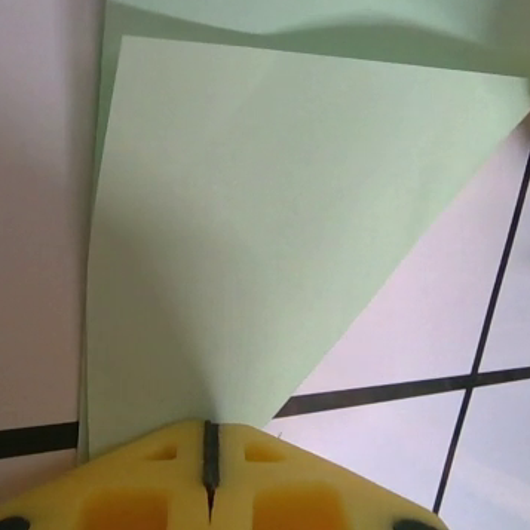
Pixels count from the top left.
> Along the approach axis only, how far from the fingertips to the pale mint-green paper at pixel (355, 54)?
~0.031 m
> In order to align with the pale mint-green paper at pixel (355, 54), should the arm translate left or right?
right
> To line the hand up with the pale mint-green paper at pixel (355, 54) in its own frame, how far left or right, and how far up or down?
0.024 m right; 0.057 m up
